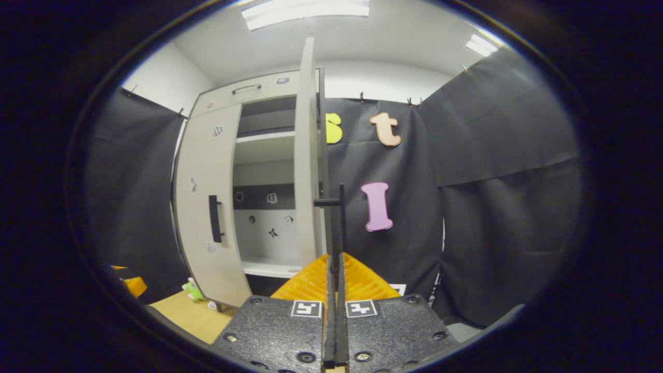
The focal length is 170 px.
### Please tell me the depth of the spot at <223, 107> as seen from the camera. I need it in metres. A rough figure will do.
0.41m.

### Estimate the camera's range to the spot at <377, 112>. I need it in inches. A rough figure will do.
41in.

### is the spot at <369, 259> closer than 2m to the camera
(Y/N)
Y.

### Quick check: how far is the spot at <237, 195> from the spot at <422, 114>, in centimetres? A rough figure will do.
134cm.

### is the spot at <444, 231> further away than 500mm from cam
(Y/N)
Y.

